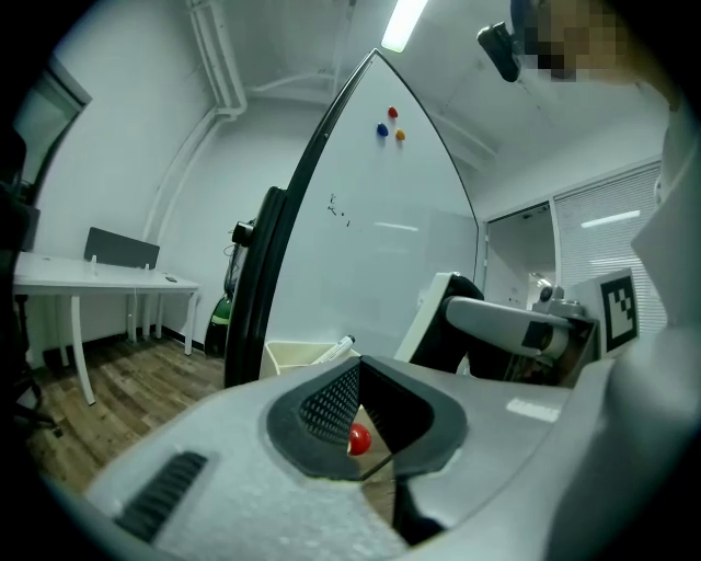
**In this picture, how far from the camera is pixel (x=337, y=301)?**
237 millimetres

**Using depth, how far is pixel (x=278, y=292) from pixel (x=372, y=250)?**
165 millimetres

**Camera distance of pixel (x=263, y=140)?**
1471 millimetres

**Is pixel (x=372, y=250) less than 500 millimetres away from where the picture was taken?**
Yes

